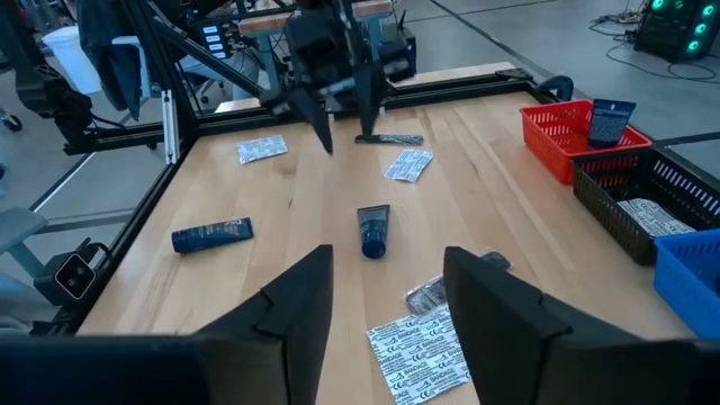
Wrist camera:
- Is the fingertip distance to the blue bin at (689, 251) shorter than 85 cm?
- Yep
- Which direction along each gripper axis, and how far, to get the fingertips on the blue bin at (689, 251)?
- Right by 30.4 cm, then down by 11.2 cm, then forward by 21.1 cm
